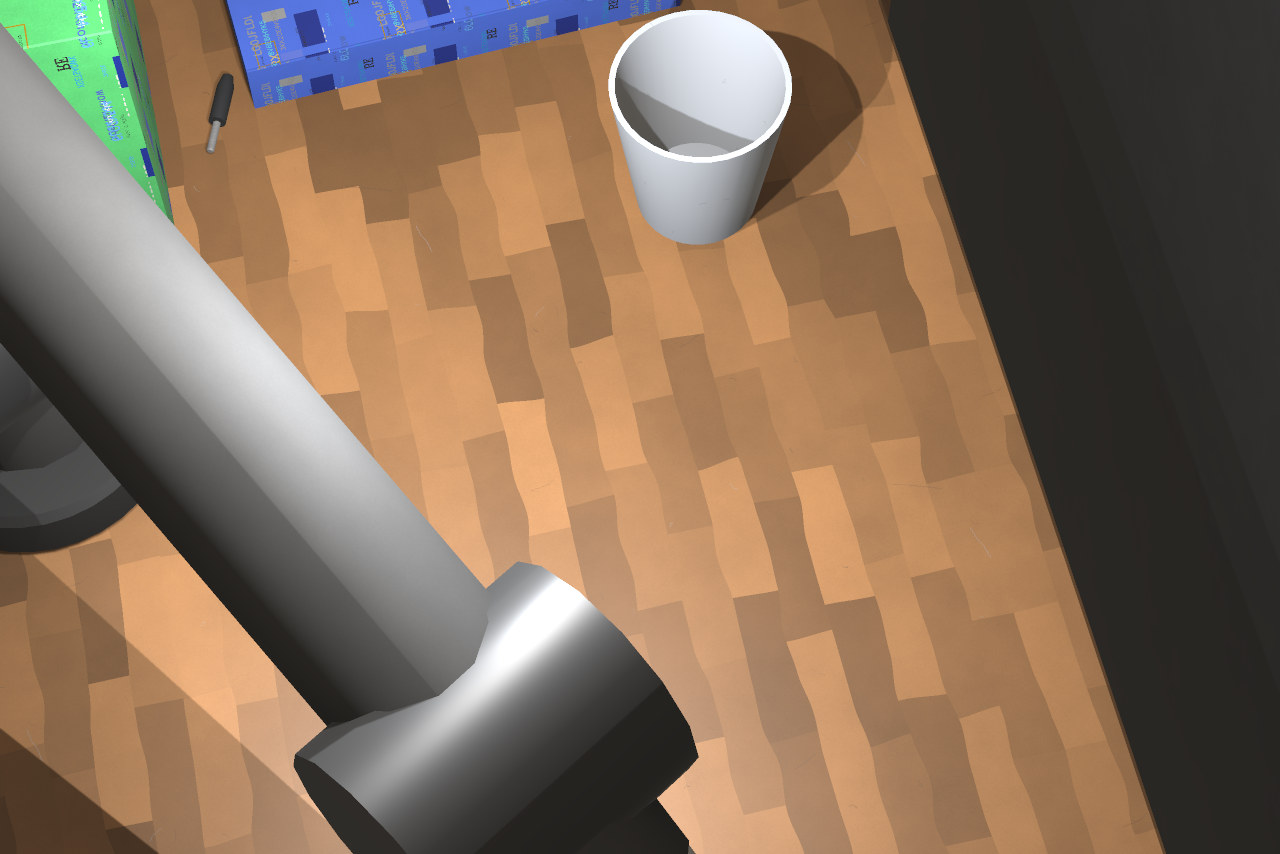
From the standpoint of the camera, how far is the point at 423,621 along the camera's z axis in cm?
95.4

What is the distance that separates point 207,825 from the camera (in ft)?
3.994

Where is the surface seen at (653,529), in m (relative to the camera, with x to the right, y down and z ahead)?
(0.006, 0.049, 1.284)

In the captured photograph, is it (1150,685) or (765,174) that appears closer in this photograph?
(765,174)

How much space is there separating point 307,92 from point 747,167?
0.253 meters

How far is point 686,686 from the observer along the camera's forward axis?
124.8 cm

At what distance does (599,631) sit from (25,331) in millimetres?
232

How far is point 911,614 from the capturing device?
126.4 cm

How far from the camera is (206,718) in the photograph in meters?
1.241

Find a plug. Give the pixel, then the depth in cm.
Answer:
[220, 108], 138.4 cm

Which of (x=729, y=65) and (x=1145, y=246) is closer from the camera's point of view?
(x=729, y=65)

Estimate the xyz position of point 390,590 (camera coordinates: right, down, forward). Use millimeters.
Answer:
(-88, 58, 954)

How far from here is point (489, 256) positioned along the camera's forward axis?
1.353 meters

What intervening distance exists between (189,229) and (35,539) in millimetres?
189

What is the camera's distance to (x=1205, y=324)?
5.085ft

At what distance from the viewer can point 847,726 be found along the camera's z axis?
1.239 m

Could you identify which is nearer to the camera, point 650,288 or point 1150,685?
point 650,288

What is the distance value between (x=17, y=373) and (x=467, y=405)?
239 millimetres
